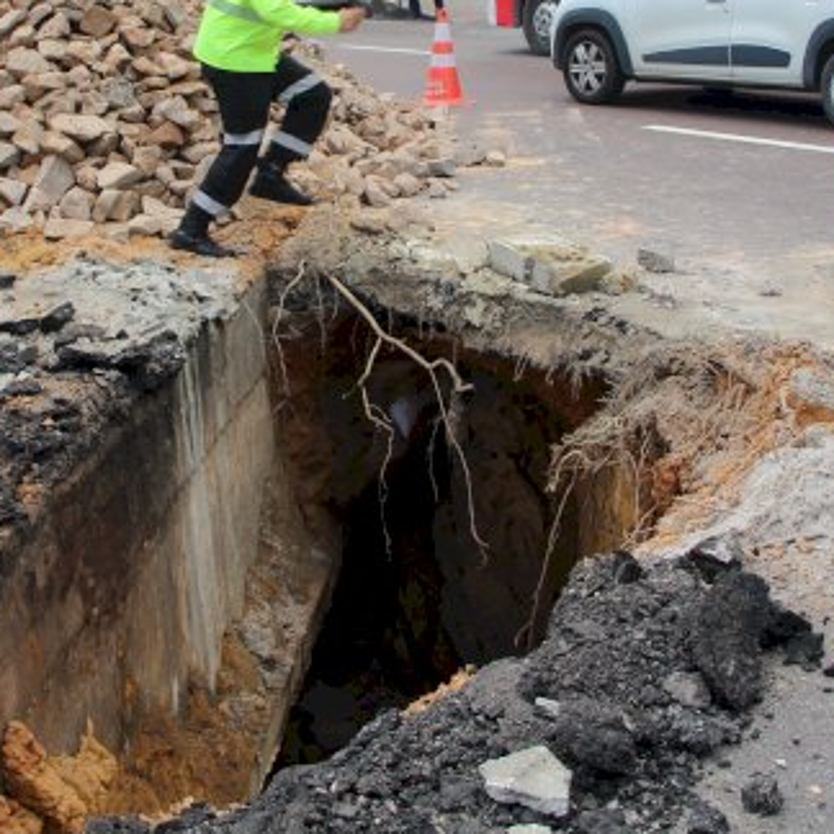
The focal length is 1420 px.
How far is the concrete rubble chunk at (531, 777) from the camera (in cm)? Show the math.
Edge pixels: (481, 778), (572, 778)
Actual size ≈ 17.0 cm
Size in pixels = 572 − 481 = 91 px
Depth = focal length × actual size ÷ size in pixels = 1420 × 17.0 ÷ 91 = 265.3 cm
